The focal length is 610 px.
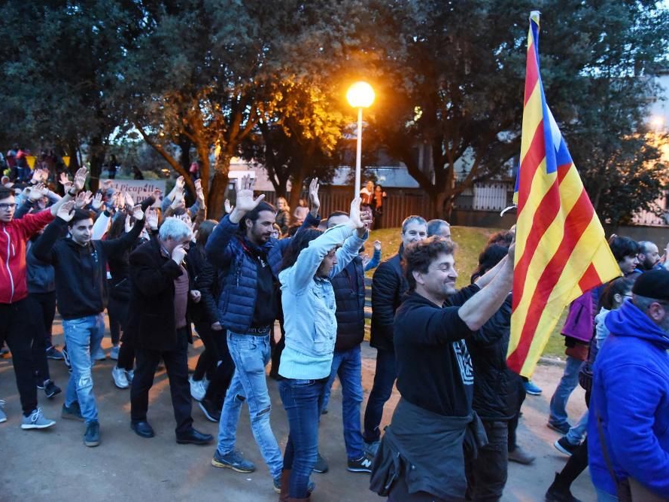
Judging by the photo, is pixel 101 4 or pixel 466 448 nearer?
pixel 466 448

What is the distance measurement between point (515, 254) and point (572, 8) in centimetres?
1615

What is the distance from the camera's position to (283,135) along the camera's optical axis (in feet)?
73.6

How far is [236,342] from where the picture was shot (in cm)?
451

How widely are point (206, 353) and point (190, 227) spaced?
1.44m

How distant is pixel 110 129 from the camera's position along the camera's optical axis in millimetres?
15730

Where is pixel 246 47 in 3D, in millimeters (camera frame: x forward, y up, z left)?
(13498, 4494, 1938)

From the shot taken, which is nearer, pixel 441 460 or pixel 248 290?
pixel 441 460

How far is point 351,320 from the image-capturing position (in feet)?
15.8

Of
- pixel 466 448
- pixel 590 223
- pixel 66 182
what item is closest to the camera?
pixel 590 223

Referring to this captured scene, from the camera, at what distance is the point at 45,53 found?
13855 millimetres

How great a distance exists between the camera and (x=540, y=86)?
274 cm

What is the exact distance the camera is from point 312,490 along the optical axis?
14.5 feet

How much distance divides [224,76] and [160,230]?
10355mm

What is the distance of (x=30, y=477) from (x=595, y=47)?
17.3 metres

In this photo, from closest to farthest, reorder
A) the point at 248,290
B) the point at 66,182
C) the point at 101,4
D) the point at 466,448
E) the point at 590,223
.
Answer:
the point at 590,223
the point at 466,448
the point at 248,290
the point at 66,182
the point at 101,4

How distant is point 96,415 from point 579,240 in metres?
4.30

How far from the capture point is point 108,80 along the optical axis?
47.6ft

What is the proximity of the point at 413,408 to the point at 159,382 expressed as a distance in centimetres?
453

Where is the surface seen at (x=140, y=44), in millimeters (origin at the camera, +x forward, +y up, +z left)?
(13825, 4636, 4363)

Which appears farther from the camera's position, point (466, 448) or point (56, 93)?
point (56, 93)

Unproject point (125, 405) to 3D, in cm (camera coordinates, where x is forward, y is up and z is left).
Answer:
(605, -152, 206)

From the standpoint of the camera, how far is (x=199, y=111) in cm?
1541
